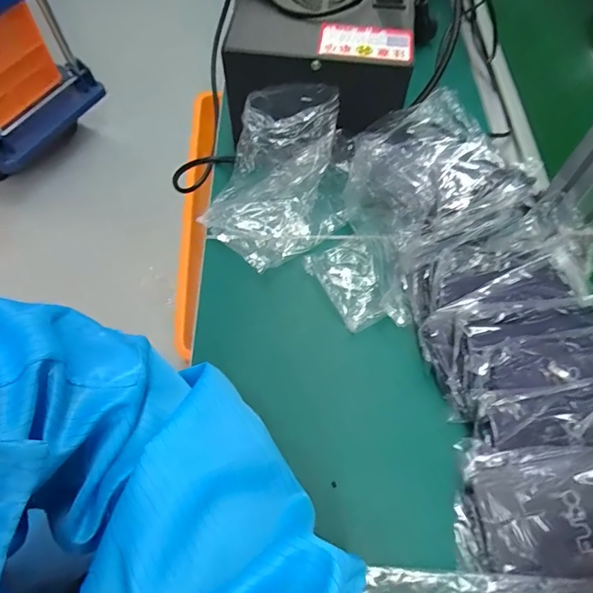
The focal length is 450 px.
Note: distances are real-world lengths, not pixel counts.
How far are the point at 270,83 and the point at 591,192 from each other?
272 millimetres

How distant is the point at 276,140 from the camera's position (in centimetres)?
40.3

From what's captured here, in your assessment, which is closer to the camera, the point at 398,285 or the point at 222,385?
the point at 222,385

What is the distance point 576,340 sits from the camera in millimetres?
319

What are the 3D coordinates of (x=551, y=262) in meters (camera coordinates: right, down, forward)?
(0.194, -0.026, 0.340)

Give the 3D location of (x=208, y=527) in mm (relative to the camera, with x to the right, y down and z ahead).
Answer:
(-47, 124, 240)

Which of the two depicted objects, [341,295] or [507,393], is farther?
[341,295]

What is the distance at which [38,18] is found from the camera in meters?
1.40

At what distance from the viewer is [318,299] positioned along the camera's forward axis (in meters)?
0.38

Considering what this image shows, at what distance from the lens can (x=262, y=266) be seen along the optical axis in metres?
0.39

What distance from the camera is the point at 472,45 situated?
51.7 cm

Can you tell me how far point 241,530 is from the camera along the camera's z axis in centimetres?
24.3

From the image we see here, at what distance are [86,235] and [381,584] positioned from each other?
1.39 m

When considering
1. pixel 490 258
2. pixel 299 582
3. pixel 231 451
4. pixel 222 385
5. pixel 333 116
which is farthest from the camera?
pixel 333 116

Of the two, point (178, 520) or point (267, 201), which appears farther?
point (267, 201)

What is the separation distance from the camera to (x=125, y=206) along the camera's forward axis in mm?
1384

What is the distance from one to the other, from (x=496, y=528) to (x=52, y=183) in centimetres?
148.1

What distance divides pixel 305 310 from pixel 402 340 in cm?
8.4

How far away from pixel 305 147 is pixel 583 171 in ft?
0.74

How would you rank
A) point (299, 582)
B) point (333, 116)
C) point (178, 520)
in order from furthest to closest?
1. point (333, 116)
2. point (178, 520)
3. point (299, 582)

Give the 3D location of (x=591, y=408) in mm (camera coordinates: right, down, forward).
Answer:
(202, 77, 307)

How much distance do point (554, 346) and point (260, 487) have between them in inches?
8.82

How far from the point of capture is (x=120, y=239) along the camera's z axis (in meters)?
1.44
